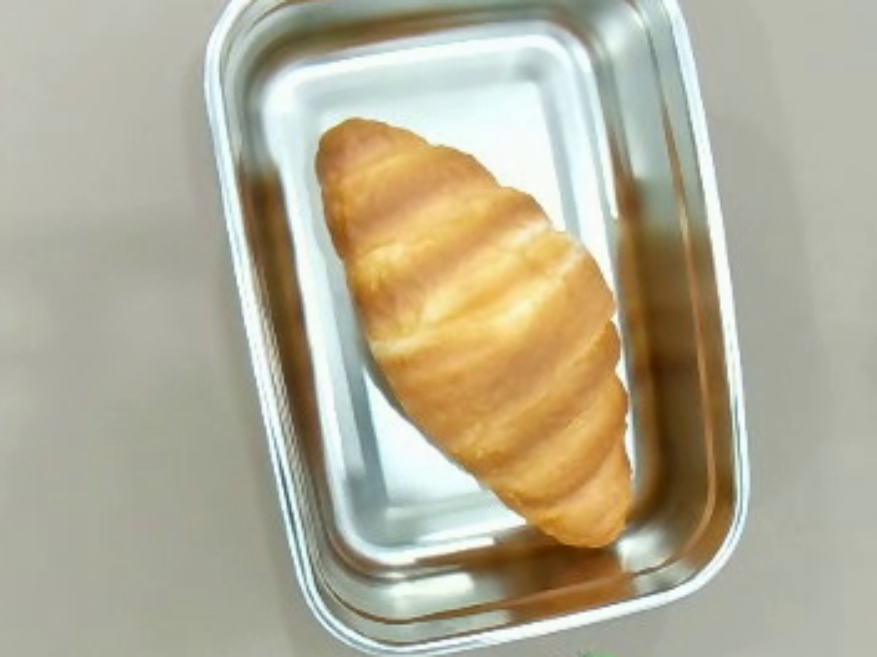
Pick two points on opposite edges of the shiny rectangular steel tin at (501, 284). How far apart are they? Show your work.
Real size ≈ 14.0 cm
Endpoints: (244, 327), (723, 247)
Size in the image = √((723 − 244)² + (327 − 247)²) = 486 px
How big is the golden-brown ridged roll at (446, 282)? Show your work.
Real size ≈ 13.5 cm
Endpoints: (317, 153), (629, 465)
Size in the image = √((629 − 317)² + (465 − 153)²) = 441 px
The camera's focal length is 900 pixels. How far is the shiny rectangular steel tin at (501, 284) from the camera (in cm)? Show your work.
Depth = focal length × real size / size in the image = 900 × 14.0 / 486 = 25.9 cm
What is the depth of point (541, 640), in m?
0.31
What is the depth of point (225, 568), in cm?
29.7
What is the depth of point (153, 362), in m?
0.28
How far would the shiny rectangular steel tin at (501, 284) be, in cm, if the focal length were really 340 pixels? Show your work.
Depth = focal length × real size / size in the image = 340 × 14.0 / 486 = 9.8 cm
